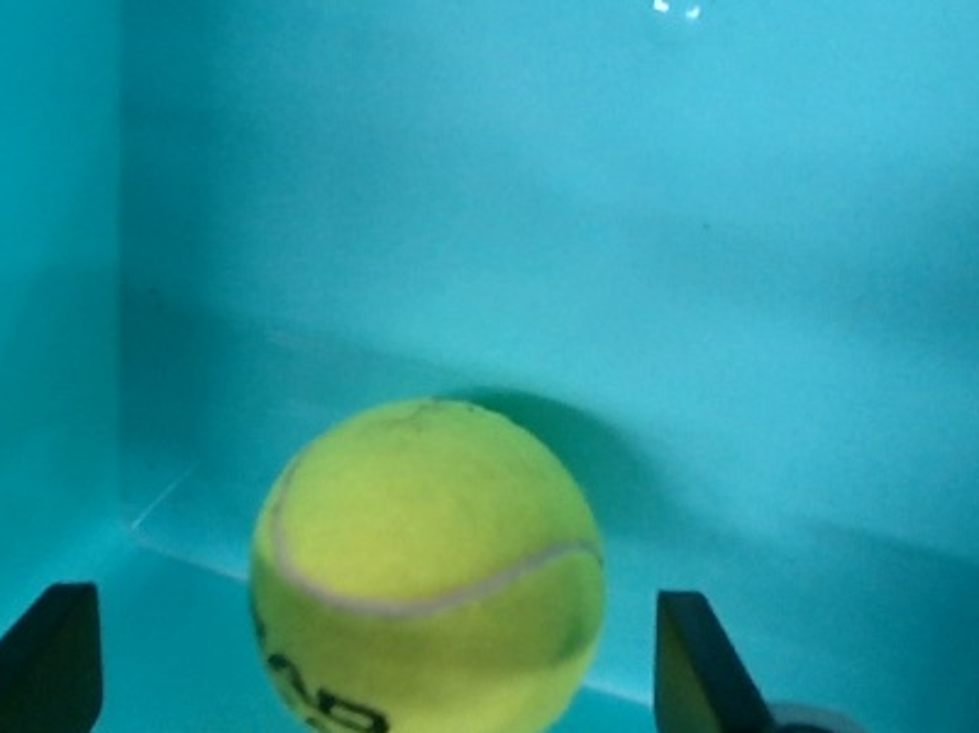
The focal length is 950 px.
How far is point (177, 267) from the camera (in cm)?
20.8
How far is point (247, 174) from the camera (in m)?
0.196
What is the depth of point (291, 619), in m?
0.159
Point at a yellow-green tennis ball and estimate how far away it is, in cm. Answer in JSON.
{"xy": [428, 563], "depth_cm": 15.5}
